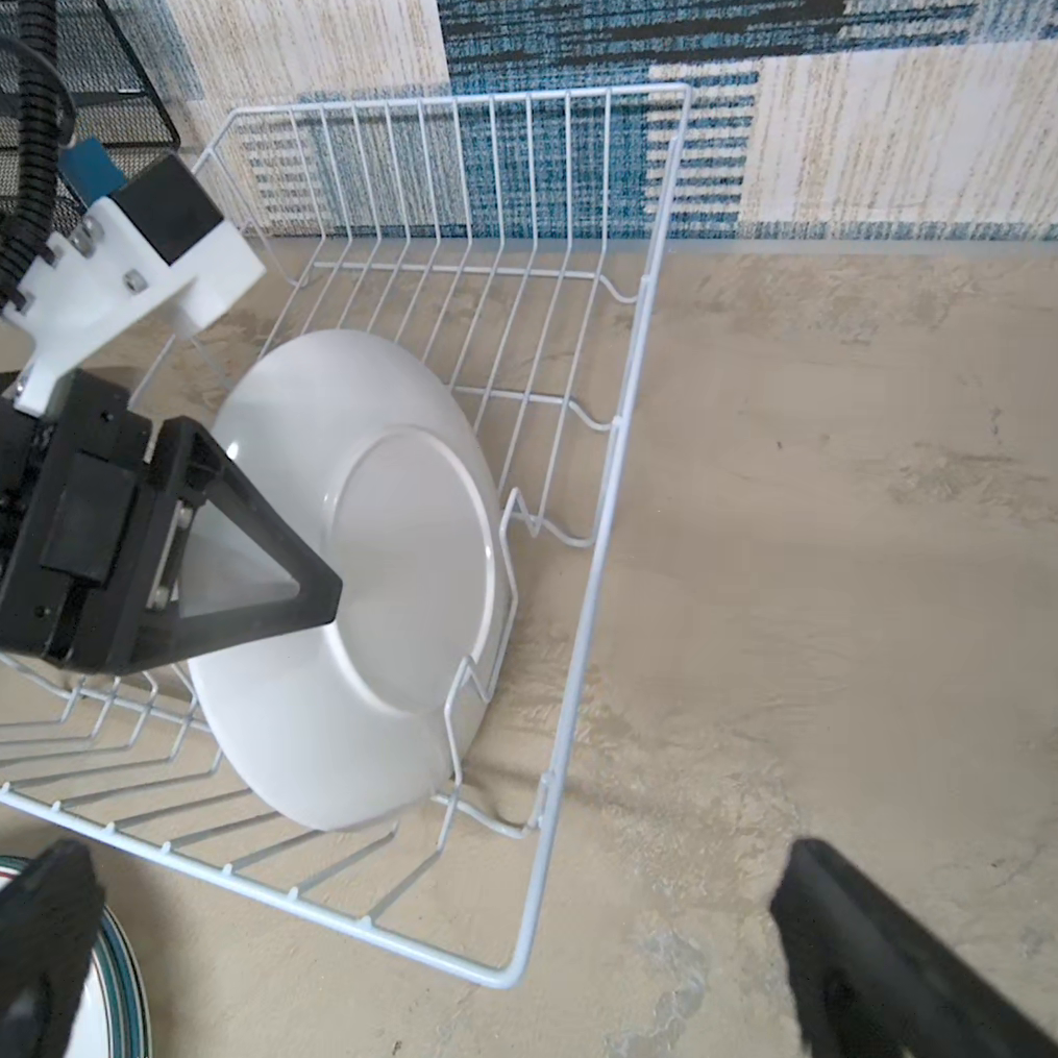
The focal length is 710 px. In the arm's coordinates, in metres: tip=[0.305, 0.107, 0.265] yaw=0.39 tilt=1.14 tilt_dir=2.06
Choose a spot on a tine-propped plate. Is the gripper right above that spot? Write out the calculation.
Tine-propped plate: at (401, 542)
Spot straight below the gripper: (563, 1015)
Error right in the image ≈ -0.042 m
Error up in the image ≈ 0.144 m
Image right, in the arm's axes = (cos(yaw), sin(yaw)) = (cos(0.39), sin(0.39)) = (0.925, 0.380)
Image up, in the arm's axes = (-sin(yaw), cos(yaw)) = (-0.380, 0.925)
Move = error right × image right + error up × image up = -0.042 × (0.925, 0.380) + 0.144 × (-0.380, 0.925) = (-0.094, 0.117) m
Goal = tip + move = (0.305, 0.107) + (-0.094, 0.117) = (0.211, 0.224) m
Length of the move = √((-0.094)² + 0.117²) = 0.150 m
Lined up (within 0.02 m)? 0.150 ≥ 0.02, so no
